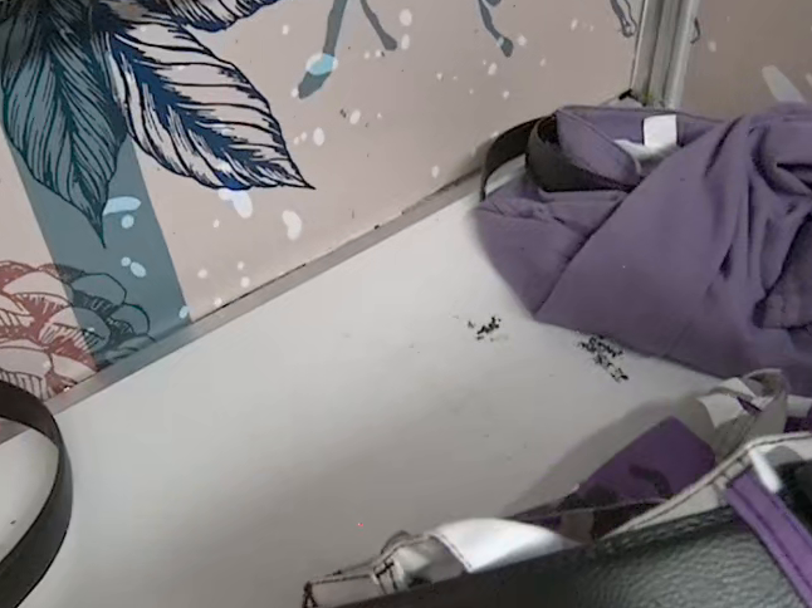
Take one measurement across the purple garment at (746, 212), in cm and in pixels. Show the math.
True size ≈ 20.5 cm
Opposite edges: (697, 368), (780, 107)
Size in the image = sqrt((780 - 697)^2 + (368 - 107)^2) = 274 px
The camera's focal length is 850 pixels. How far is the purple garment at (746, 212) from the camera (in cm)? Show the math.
Depth = focal length * true size / size in the image = 850 * 20.5 / 274 = 63.6 cm
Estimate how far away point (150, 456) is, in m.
0.613
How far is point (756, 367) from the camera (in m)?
0.607
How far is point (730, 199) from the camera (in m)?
0.636
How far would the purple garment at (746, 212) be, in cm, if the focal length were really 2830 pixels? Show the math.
Depth = focal length * true size / size in the image = 2830 * 20.5 / 274 = 211.7 cm
